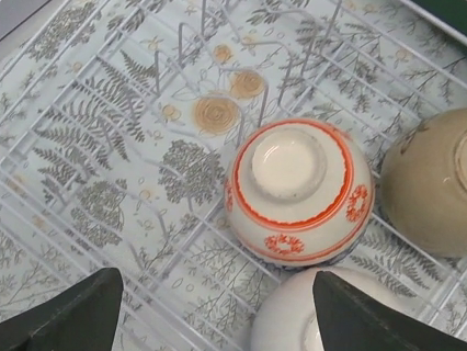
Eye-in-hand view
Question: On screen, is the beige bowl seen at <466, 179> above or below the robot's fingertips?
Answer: above

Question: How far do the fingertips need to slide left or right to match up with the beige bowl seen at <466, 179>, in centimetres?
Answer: right: 16.5 cm

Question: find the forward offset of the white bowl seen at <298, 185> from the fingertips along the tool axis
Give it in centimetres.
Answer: 11.4 cm

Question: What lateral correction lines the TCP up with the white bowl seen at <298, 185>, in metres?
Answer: right: 0.050 m

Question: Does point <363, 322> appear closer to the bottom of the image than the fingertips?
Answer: yes

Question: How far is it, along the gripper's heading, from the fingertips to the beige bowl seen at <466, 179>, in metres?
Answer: 0.126 m

